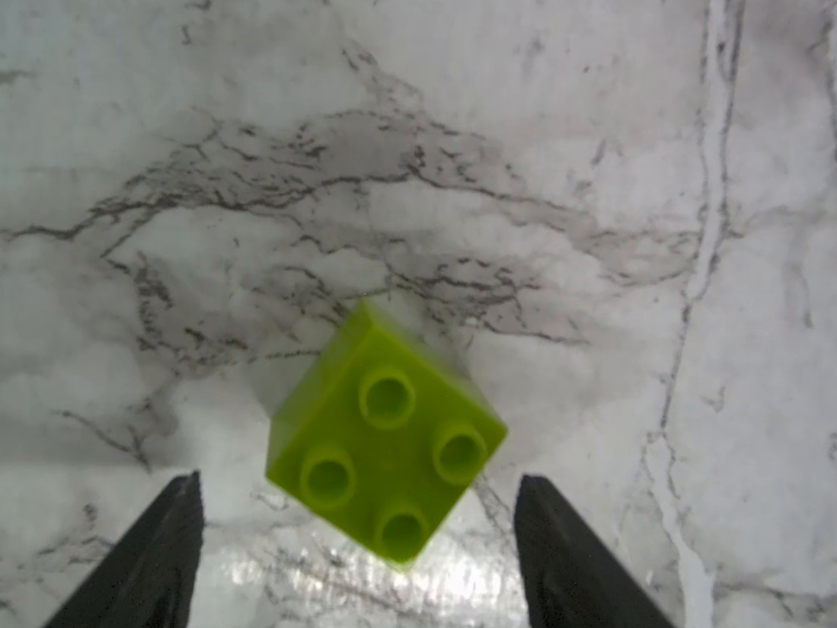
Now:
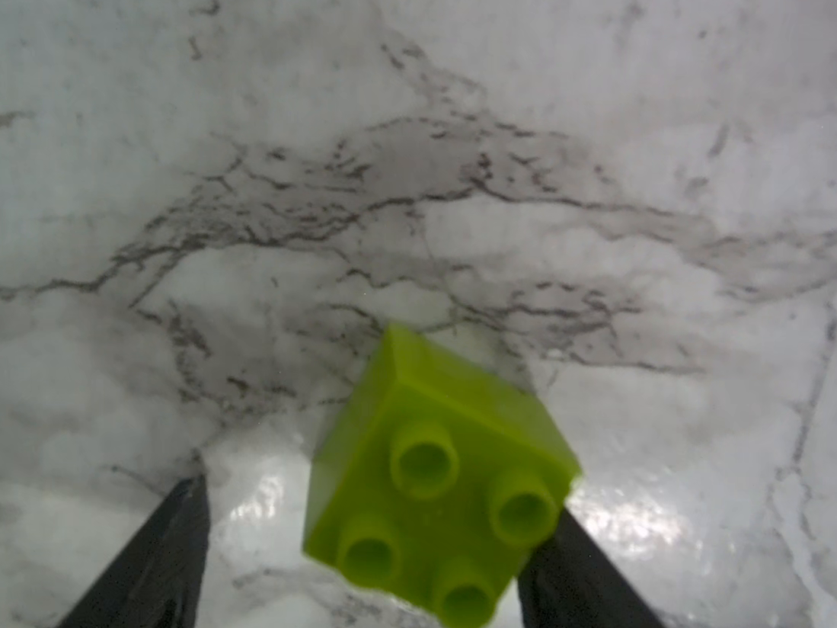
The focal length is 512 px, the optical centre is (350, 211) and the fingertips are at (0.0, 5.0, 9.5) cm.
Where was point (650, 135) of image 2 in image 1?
[547, 143]
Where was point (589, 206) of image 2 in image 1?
[500, 196]
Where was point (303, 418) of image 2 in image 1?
[251, 370]
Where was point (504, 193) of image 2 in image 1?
[434, 180]
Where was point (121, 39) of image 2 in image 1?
[123, 20]
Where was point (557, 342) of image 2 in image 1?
[473, 311]
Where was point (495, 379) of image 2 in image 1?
[424, 341]
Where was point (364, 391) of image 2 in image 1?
[341, 338]
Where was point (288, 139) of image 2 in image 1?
[259, 119]
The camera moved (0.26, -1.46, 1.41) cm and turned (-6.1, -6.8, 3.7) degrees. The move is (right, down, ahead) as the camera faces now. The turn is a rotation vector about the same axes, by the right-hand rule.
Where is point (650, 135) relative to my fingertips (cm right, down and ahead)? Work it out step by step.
Same point in image 1: (547, 143)
Lens distortion: small
With the camera's turn undone = (547, 143) rotated by (6.1, 6.8, -3.7) degrees = (619, 65)
Disparity in y = 65 − 135 = -70 px
Pixels from centre = 65 − 211 = -146 px
Depth = (focal length × move down − pixels from centre × move ahead) ÷ disparity = (512 × (-1.46) − (-146) × 1.41) ÷ (-70) = (-747.52 − (-205.86)) ÷ (-70) = -541.66 ÷ (-70) = 7.7 cm
Right of the camera = (x − centre x) × depth ÷ focal length = (650 − 350) × 7.7 ÷ 512 = 4.5 cm
Down from the camera = (y − centre y) × depth ÷ focal length = (135 − 211) × 7.7 ÷ 512 = -1.1 cm
Offset = (right, down, depth) − fingertips = (4.5, -1.1, 7.7) − (0.0, 5.0, 9.5) = (4.5, -6.1, -1.8) cm
Between the fingers? no
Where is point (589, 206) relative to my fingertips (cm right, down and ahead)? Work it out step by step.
Same point in image 1: (500, 196)
Lens distortion: small
With the camera's turn undone = (500, 196) rotated by (6.1, 6.8, -3.7) degrees = (567, 127)
Disparity in y = 127 − 206 = -79 px
Pixels from centre = 127 − 211 = -84 px
Depth = (focal length × move down − pixels from centre × move ahead) ÷ disparity = (512 × (-1.46) − (-84) × 1.41) ÷ (-79) = (-747.52 − (-118.44)) ÷ (-79) = -629.08 ÷ (-79) = 8.0 cm
Right of the camera = (x − centre x) × depth ÷ focal length = (589 − 350) × 8.0 ÷ 512 = 3.7 cm
Down from the camera = (y − centre y) × depth ÷ focal length = (206 − 211) × 8.0 ÷ 512 = -0.1 cm
Offset = (right, down, depth) − fingertips = (3.7, -0.1, 8.0) − (0.0, 5.0, 9.5) = (3.7, -5.1, -1.5) cm
Between the fingers? no
